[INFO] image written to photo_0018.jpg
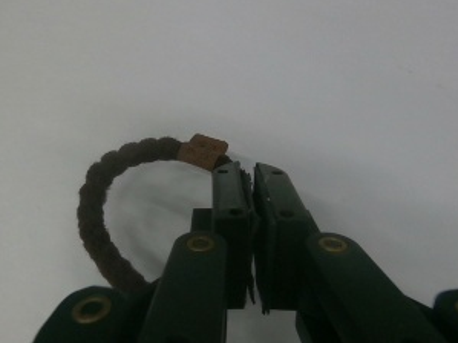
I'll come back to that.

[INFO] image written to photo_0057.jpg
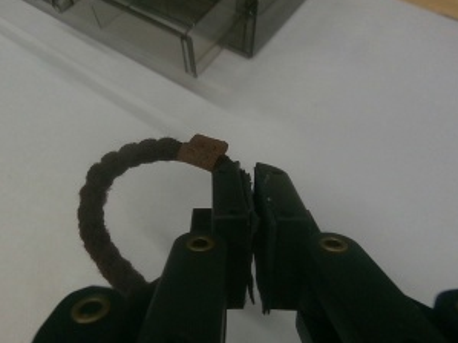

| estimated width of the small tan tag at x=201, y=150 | 12 mm |
